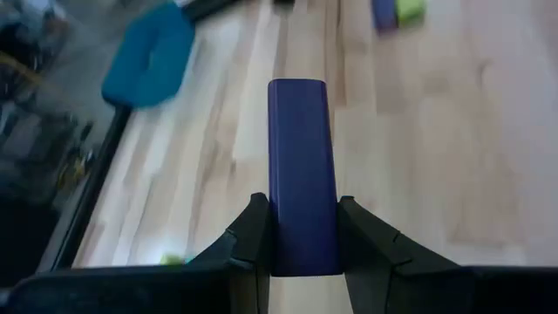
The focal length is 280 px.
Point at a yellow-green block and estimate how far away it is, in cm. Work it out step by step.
Location: (411, 14)
Edge pixels: (397, 12), (425, 12)
Apparent size = 425 - 397 = 28 px
Actual size ~ 2.9 cm
Depth = focal length * actual size / apparent size = 280 * 2.9 / 28 = 29.0 cm
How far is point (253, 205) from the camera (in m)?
0.095
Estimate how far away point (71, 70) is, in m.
3.853
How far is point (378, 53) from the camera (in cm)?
30.6
